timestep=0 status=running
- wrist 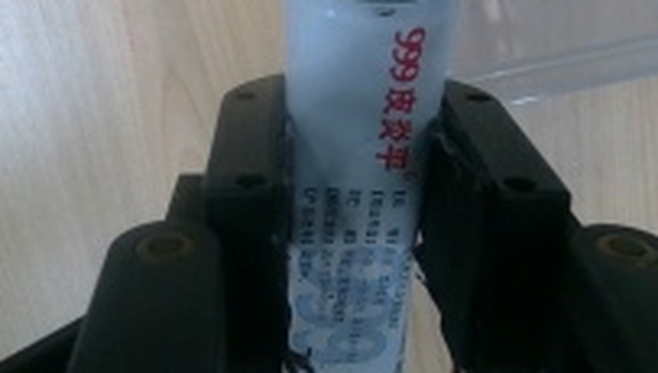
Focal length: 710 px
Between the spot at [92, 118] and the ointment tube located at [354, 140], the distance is 7.3 inches.
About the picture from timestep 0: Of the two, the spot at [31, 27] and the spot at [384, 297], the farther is the spot at [31, 27].
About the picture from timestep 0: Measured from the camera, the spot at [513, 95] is 10.8 inches away.
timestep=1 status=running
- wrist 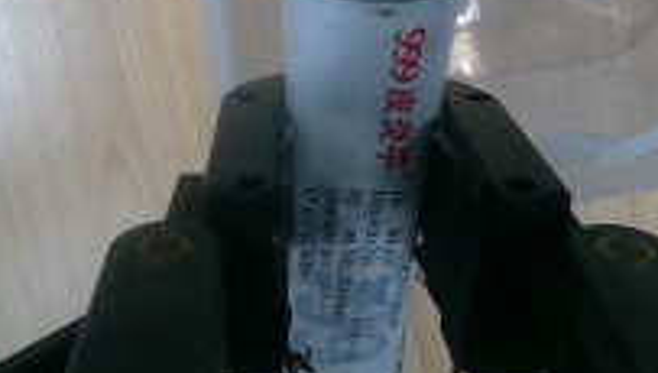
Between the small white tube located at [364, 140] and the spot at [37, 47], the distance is 7.8 inches.
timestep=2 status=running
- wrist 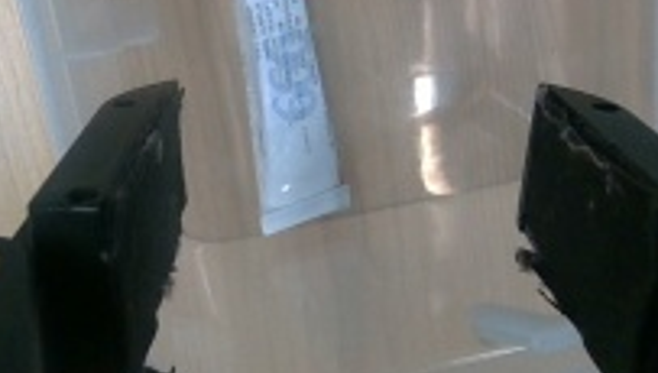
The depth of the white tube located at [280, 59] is 9.2 inches.
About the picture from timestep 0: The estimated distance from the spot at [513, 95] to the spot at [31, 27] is 7.1 inches.
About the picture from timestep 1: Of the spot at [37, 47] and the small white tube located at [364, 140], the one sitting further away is the spot at [37, 47].
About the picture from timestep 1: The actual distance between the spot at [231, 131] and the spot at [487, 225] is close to 1.3 inches.
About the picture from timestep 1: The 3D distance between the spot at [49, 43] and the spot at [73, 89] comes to 0.7 inches.
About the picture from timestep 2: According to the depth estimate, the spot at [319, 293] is 11.0 inches from the camera.
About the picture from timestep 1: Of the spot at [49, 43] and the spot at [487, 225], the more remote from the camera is the spot at [49, 43].
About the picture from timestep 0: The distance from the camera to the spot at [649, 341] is 2.4 inches.
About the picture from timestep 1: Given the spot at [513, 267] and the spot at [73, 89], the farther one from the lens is the spot at [73, 89].
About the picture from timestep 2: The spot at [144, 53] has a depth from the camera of 9.0 inches.
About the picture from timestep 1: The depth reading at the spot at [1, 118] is 10.0 inches.
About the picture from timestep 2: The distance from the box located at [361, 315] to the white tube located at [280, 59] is 4.4 inches.
